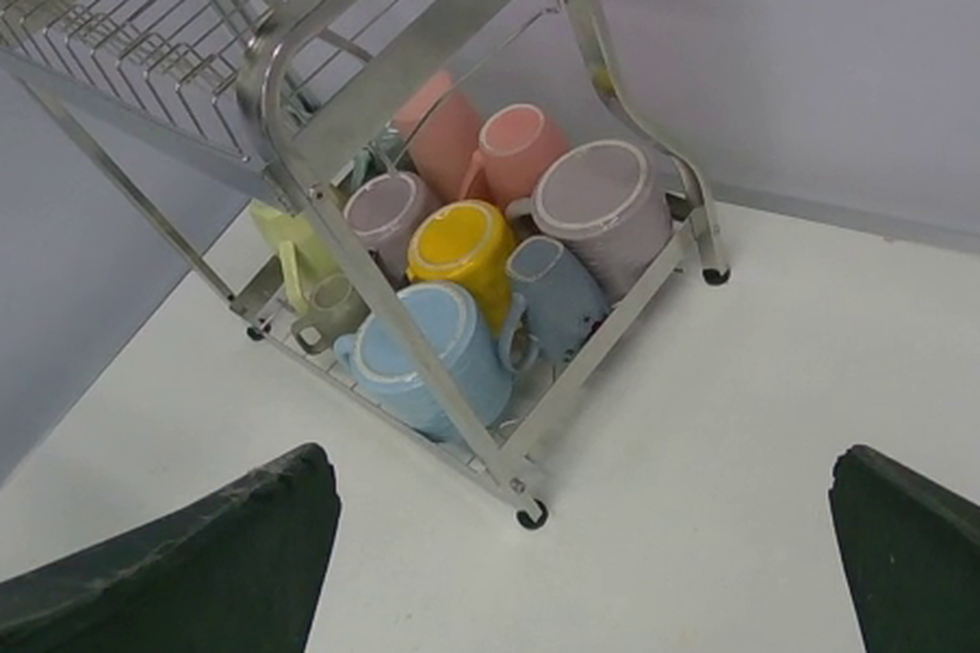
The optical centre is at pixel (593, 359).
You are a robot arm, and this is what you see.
Suppose the camera sits at the origin with axes x right, y down, z forward. Where, in centimetres, is the cup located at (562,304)? (-2.2, -4.0, 61.9)
Express the location of the yellow mug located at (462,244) relative to the camera as a 3D vector in centimetres, with the axes being x right, y down, z forward. (-10.1, -8.9, 65.1)
